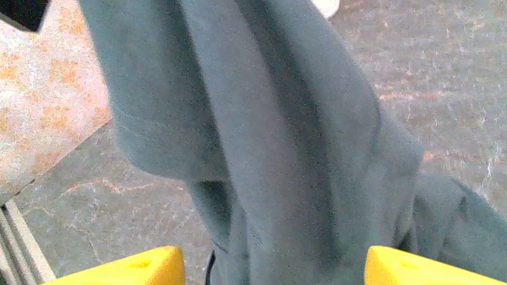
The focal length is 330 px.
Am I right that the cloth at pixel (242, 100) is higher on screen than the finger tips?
Yes
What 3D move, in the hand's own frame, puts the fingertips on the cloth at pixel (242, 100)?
0.009 meters left; 0.040 meters up; 0.023 meters forward
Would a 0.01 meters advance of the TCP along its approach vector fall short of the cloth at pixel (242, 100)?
Yes
